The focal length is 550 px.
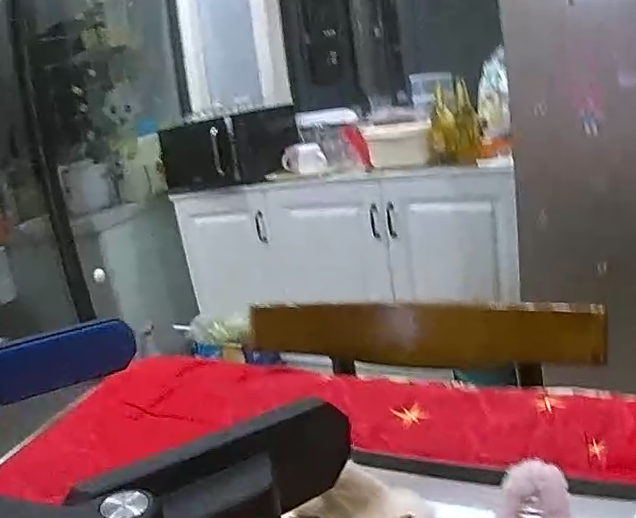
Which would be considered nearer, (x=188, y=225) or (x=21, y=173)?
(x=21, y=173)

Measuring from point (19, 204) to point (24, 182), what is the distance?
2.90 inches

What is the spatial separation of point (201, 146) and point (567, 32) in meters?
1.346

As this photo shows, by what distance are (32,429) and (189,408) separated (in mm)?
1480

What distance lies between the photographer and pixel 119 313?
2061 millimetres

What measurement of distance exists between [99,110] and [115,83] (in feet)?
0.463

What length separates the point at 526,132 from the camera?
3.556 ft

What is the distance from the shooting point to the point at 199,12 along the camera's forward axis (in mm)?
2248

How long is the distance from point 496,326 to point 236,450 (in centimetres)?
63.9

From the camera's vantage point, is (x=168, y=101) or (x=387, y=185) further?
(x=168, y=101)

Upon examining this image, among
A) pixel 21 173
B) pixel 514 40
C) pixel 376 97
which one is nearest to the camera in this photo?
pixel 514 40

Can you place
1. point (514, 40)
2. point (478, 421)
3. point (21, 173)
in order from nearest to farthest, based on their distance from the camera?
point (478, 421) → point (514, 40) → point (21, 173)

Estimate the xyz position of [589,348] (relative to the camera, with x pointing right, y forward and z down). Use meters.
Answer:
(0.319, 0.586, 0.100)

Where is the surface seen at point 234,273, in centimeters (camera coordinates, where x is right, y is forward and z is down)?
(-31.9, 209.2, 5.0)

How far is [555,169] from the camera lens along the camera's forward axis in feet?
3.527

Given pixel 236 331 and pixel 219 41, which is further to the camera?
pixel 219 41

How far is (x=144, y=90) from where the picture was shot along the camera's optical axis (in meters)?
2.155

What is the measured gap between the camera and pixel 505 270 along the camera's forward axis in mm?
1610

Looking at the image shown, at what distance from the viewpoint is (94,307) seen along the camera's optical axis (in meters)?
1.952

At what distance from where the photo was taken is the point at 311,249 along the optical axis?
1.900m

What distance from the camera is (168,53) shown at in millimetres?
2265

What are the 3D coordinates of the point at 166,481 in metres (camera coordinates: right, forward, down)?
(-0.023, 0.074, 0.031)

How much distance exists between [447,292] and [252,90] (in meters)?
1.198
